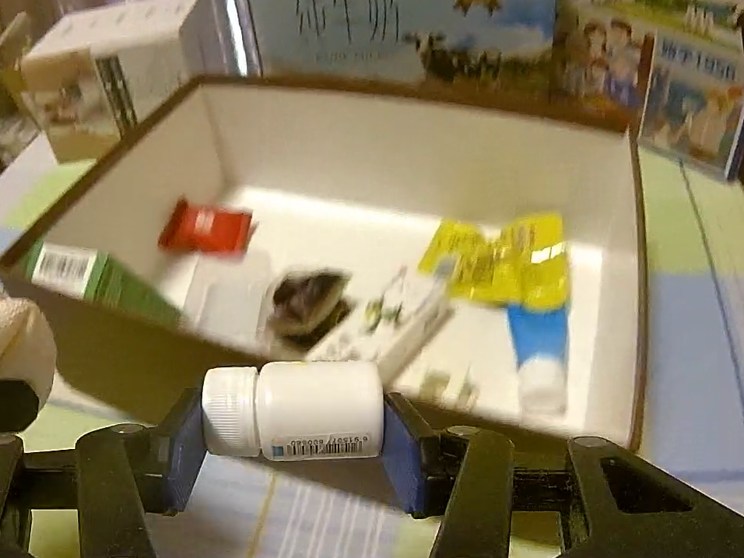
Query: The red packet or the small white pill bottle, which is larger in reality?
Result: the red packet
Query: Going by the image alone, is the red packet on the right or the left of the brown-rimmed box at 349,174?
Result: left
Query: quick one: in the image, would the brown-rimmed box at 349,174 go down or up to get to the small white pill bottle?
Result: down
